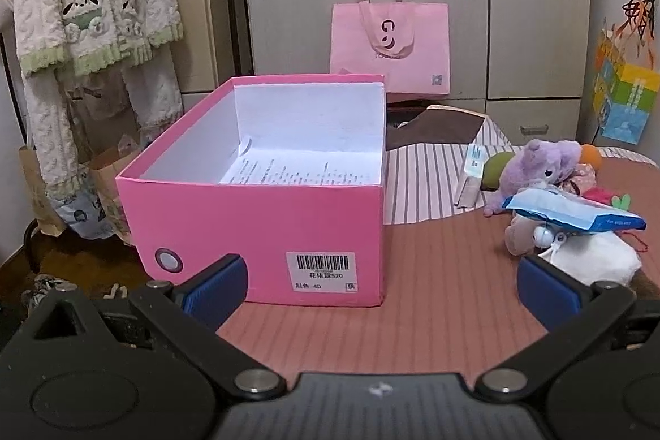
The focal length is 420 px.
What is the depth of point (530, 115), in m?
1.311
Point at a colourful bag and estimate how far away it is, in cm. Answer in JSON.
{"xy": [400, 38], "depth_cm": 108.4}
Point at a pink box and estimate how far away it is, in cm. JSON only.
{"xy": [274, 171], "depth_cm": 51.8}
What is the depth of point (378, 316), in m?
0.309
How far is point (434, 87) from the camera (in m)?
1.080
